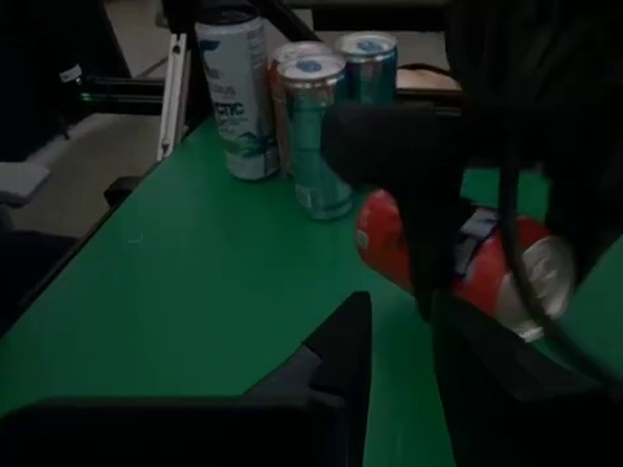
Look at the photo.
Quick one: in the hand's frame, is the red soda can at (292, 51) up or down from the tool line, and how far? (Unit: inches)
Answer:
Up by 3.1 inches
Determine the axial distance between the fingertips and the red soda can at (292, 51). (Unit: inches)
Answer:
11.9 inches
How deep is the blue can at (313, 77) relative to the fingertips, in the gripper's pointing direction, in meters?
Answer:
0.239 meters
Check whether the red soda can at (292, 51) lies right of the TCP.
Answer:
Nope
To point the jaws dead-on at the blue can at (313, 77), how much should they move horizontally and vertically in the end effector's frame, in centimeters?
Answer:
Left by 4.0 centimeters and up by 5.6 centimeters
